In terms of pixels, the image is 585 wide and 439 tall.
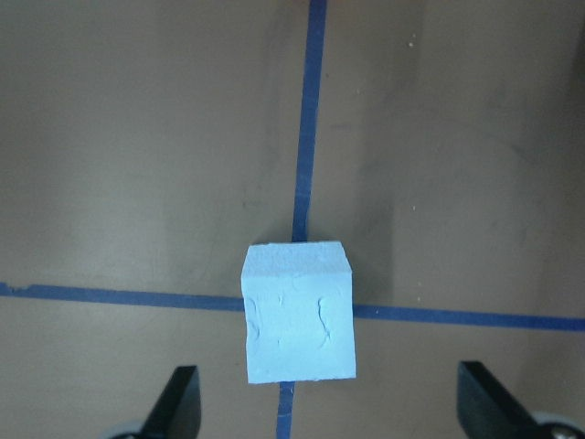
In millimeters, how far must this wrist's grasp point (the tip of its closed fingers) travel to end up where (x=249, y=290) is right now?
70

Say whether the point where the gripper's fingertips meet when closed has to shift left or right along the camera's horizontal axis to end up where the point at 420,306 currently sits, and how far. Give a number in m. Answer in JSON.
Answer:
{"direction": "right", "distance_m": 0.071}

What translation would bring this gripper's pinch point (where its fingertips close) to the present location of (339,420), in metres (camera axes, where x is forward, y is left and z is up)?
(0.143, -0.019, -0.086)

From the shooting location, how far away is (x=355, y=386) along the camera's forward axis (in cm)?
29.6

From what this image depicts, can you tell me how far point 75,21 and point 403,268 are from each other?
0.800 feet

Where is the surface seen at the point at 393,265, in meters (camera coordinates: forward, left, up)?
(0.274, -0.062, -0.032)

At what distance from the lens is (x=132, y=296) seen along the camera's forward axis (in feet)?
0.907

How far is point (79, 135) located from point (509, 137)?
25.8cm

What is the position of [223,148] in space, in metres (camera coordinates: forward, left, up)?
(0.254, 0.045, 0.041)

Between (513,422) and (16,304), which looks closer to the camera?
(513,422)

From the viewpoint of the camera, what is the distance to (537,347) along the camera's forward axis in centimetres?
29.0

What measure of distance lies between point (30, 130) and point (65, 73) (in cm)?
4.0

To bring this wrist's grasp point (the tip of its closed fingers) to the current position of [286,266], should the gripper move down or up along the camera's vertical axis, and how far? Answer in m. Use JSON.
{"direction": "up", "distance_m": 0.033}

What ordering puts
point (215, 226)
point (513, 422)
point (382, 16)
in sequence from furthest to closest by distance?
point (215, 226) > point (382, 16) > point (513, 422)

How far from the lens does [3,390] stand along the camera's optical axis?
0.959 ft

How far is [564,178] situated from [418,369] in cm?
15.6

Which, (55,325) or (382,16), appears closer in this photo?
(382,16)

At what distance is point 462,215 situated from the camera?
267 millimetres

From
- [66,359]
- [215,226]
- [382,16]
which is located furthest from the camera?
[66,359]

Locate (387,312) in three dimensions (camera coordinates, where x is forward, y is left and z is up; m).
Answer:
(0.282, -0.059, -0.064)

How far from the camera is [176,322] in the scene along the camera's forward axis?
0.282 m

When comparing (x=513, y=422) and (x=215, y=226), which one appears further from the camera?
(x=215, y=226)

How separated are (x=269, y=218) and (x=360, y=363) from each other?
0.121 metres

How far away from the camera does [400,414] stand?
30.2 centimetres

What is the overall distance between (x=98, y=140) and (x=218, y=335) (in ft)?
0.477

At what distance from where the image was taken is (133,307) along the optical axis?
27.8 cm

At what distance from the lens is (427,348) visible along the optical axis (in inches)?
11.39
